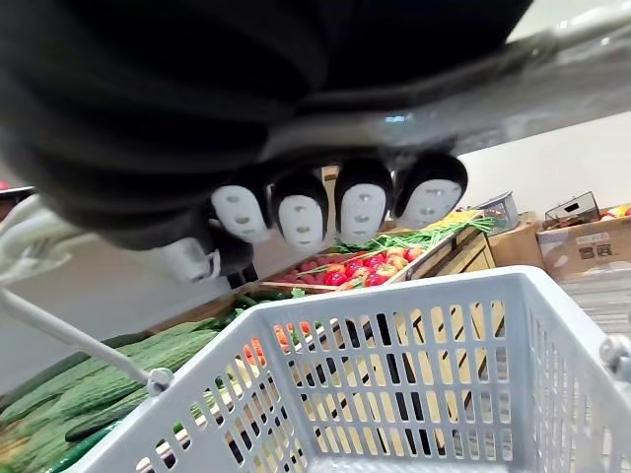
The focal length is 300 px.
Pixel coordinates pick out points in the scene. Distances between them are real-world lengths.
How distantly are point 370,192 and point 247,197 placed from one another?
34 millimetres

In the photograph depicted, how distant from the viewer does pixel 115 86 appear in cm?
4.7

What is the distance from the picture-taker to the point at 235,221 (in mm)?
94

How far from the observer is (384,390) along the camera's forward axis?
0.920ft

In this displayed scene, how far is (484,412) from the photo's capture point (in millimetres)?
260

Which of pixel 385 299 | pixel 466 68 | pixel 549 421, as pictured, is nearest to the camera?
pixel 466 68

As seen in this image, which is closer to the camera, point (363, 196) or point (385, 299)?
point (363, 196)

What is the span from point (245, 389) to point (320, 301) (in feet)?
0.342

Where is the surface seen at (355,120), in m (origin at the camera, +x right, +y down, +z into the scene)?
(0.012, -0.031, 0.072)

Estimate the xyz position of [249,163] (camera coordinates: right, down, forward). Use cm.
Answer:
(-1.4, -2.1, 7.3)

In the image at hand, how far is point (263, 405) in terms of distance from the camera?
0.940 ft

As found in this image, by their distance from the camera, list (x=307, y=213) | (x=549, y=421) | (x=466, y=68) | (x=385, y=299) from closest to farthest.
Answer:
(x=466, y=68) → (x=307, y=213) → (x=549, y=421) → (x=385, y=299)

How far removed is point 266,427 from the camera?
28.3cm

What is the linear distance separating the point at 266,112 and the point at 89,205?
43 millimetres

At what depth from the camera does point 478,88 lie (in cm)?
6.7

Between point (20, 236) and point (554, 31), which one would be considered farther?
point (20, 236)

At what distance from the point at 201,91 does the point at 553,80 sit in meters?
0.075

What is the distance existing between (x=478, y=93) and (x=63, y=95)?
81mm

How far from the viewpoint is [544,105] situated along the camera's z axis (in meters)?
0.071

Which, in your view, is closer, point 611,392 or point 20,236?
point 611,392

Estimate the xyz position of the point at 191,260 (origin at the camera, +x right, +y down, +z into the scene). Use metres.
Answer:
(-0.037, 0.004, 0.094)

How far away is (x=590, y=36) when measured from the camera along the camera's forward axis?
6.1 cm

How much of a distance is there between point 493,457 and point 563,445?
160 millimetres
